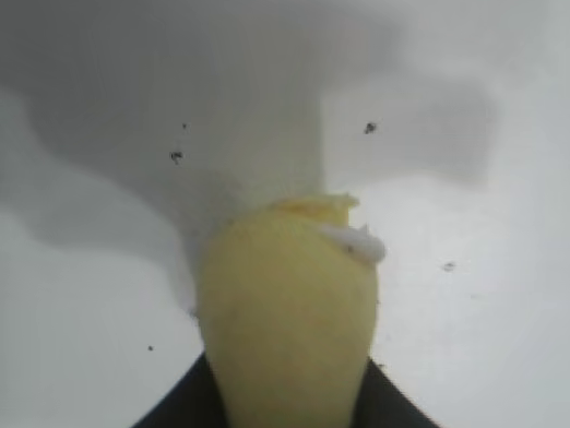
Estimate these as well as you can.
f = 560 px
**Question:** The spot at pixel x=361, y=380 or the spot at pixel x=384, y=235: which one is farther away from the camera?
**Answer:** The spot at pixel x=384, y=235.

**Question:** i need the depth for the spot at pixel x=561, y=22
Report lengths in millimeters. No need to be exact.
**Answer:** 132mm.

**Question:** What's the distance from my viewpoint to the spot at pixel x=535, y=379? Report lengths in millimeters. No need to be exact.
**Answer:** 165mm.

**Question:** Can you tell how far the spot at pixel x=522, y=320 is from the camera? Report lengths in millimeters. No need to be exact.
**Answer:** 159mm.

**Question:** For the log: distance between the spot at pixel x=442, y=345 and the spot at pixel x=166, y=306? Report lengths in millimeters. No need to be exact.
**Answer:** 79mm.

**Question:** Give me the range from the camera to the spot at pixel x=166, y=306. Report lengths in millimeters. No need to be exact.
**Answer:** 155mm.

